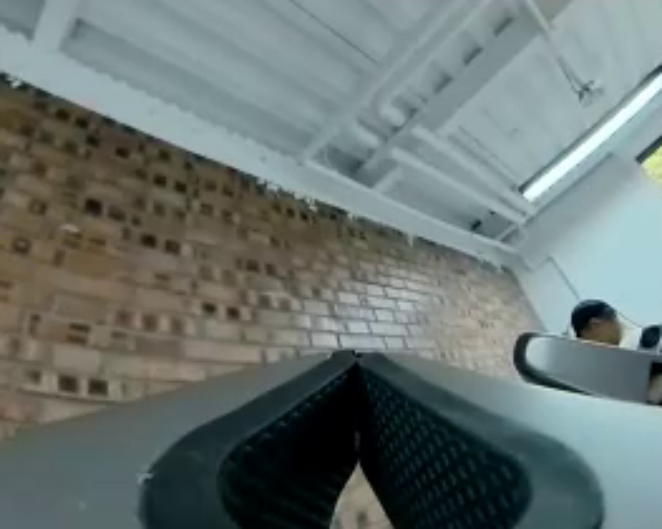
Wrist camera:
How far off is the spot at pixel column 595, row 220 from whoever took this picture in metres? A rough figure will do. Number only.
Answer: 2.6
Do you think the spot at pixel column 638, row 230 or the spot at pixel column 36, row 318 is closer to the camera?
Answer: spot at pixel column 36, row 318
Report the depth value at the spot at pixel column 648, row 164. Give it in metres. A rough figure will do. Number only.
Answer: 2.5
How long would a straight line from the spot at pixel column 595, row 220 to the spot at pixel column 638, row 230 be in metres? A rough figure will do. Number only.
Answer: 0.3
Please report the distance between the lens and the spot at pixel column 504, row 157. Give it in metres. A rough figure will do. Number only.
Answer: 2.3
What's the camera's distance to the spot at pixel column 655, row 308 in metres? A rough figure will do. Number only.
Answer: 2.3
